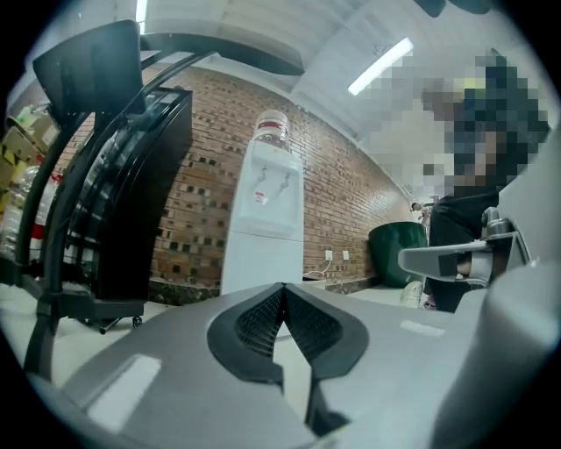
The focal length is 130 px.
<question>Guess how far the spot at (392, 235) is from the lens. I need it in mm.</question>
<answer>approx. 1170 mm</answer>
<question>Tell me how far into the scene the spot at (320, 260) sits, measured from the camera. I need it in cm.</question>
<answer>approx. 107.9 cm</answer>
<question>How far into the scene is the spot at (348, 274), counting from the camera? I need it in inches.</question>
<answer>approx. 48.3 in</answer>
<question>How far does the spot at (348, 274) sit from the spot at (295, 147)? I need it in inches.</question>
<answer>approx. 55.5 in</answer>
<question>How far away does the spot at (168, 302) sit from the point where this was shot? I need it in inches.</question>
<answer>approx. 19.7 in</answer>
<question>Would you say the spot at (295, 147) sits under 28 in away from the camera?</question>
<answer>no</answer>
